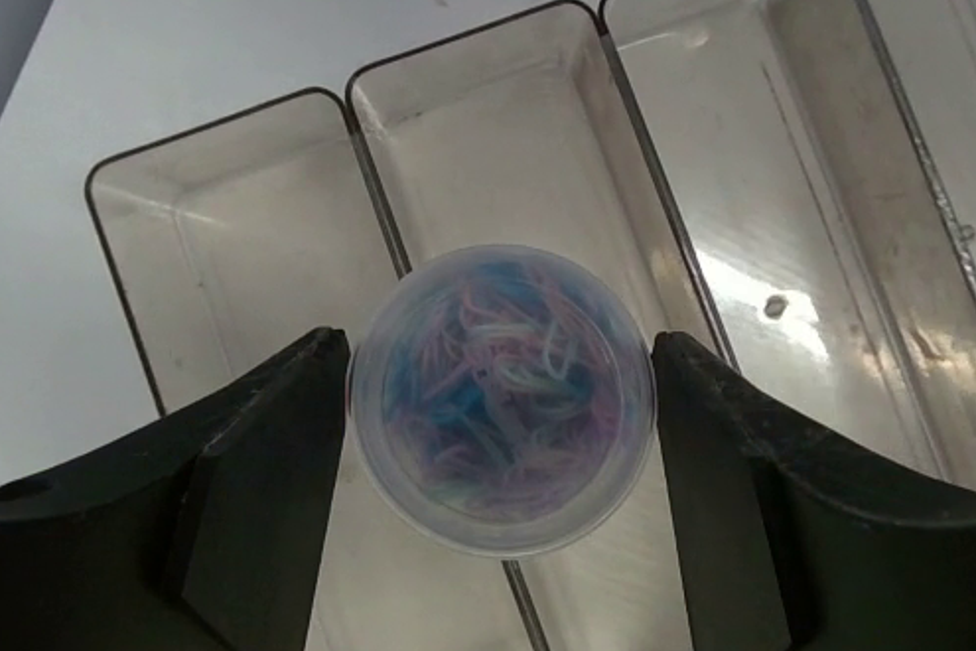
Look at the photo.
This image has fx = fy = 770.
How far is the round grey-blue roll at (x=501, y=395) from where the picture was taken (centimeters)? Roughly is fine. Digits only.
14
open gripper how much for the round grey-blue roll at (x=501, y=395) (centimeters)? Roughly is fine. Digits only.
6
